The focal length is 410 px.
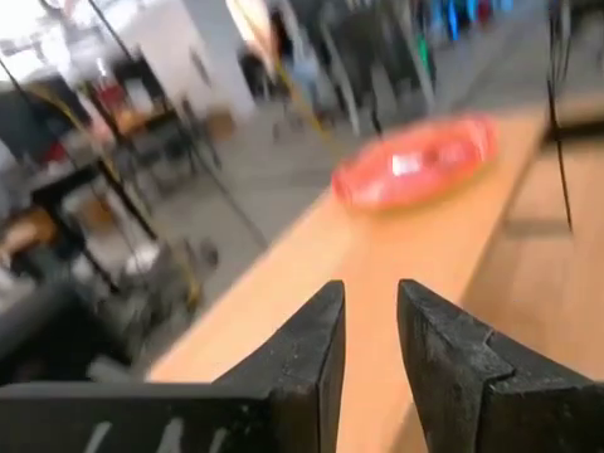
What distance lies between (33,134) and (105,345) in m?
1.218

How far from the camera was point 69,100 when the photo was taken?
2595mm

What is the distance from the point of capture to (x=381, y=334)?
0.767 feet

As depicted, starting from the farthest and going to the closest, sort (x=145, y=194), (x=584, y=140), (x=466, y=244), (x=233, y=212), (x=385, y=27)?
1. (x=145, y=194)
2. (x=233, y=212)
3. (x=385, y=27)
4. (x=584, y=140)
5. (x=466, y=244)

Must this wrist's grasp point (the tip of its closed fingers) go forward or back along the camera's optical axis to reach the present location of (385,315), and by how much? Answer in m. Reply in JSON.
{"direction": "forward", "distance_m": 0.137}

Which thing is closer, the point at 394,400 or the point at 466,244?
the point at 394,400

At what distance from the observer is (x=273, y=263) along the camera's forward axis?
1.204 feet

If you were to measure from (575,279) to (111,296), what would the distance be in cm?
299.8

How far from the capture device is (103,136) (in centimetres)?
279.1

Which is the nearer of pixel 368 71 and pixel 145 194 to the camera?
pixel 368 71

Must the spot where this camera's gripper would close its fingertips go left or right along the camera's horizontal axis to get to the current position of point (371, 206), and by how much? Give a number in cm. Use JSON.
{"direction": "right", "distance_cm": 4.5}

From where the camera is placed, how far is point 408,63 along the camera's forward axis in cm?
232.8

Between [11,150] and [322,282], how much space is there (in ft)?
8.378

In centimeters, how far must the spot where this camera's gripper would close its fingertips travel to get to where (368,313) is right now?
15.1

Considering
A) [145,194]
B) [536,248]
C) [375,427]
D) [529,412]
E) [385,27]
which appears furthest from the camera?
[145,194]

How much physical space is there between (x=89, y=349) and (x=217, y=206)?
1.841 meters

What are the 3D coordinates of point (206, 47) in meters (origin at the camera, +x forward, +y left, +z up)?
(5.070, 1.148, 2.186)

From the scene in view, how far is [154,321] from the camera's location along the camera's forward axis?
2480 mm

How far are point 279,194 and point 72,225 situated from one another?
147.0 cm

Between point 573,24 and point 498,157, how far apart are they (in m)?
0.757

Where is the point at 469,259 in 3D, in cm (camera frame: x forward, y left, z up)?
(25.2, -10.7, -2.1)

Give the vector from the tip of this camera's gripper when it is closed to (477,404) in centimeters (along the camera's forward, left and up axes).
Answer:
(-5.0, -0.7, -0.6)

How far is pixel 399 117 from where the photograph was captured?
237.9cm

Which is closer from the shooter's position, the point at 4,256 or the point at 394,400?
the point at 394,400

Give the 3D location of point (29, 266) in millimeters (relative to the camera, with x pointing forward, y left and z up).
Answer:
(2292, 1457, -214)

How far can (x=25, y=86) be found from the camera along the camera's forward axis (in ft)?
7.784

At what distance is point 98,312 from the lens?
2.246 metres
